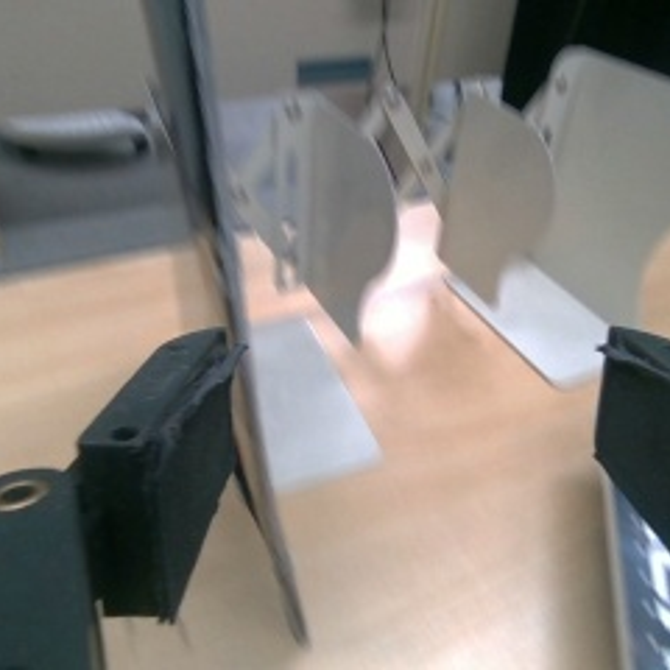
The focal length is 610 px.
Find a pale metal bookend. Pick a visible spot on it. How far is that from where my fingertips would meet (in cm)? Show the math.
Where the fingertips would meet: at (404, 375), depth ≈ 11.4 cm
Pale metal bookend: at (615, 157), depth ≈ 41.5 cm
Ahead = object depth − fingertip depth = 41.5 − 11.4 = 30.1 cm
Right of the fingertips ≈ 17.1 cm
Down from the fingertips ≈ -13.0 cm
Distance = √(ahead² + right² + down²) = √(30.1² + 17.1² + (-13.0)²) = 37.0 cm
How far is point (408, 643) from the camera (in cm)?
27.0
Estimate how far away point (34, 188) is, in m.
1.736
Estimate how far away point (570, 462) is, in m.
0.357
